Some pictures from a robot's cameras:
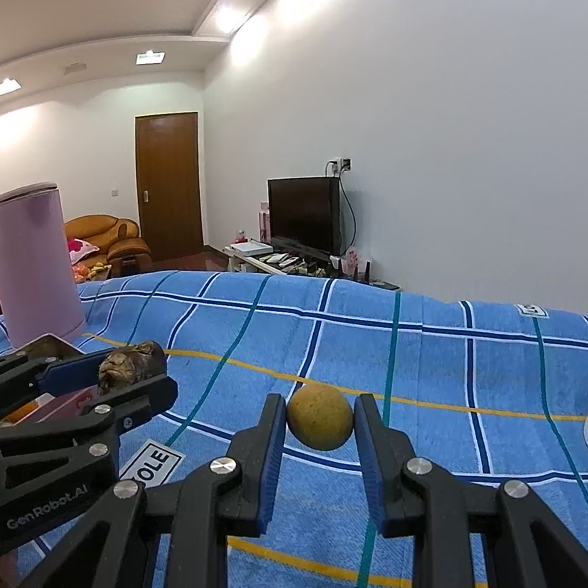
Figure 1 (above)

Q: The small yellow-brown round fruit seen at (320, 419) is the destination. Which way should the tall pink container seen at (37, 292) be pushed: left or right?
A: right
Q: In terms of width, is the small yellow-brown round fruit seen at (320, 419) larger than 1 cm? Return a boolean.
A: true
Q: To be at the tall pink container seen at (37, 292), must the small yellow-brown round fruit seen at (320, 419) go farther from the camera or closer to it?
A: farther
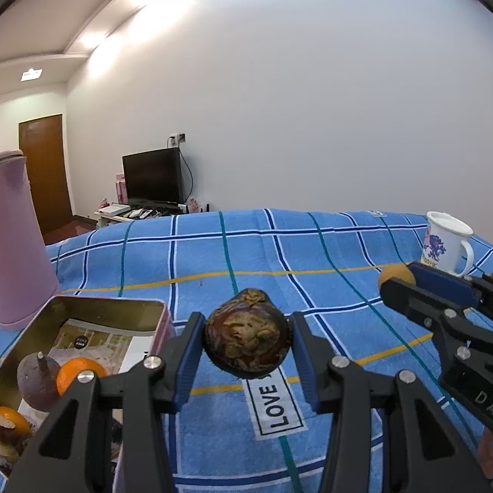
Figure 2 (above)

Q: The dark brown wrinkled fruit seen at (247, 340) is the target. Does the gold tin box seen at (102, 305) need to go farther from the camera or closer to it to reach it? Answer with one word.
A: closer
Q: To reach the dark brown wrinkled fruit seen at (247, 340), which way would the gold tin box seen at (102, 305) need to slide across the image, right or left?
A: right
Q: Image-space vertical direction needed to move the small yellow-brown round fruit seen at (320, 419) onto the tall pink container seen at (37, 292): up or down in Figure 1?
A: up
